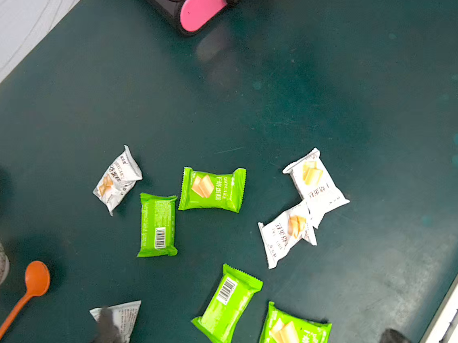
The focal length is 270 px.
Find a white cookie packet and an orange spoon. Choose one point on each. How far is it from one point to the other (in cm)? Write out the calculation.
White cookie packet: pixel (316, 185), depth ≈ 33.9 cm
Orange spoon: pixel (36, 273), depth ≈ 35.1 cm
Difference across the image ≈ 37.5 cm
Depth difference = 35.1 − 33.9 = 1.2 cm
Straight-line distance = √(difference across the image² + depth difference²) = √(37.5² + 1.2²) = 37.5 cm
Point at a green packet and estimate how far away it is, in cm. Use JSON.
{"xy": [216, 323], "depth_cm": 31.0}
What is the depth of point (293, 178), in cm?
35.0
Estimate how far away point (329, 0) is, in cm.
42.5
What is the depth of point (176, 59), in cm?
43.1
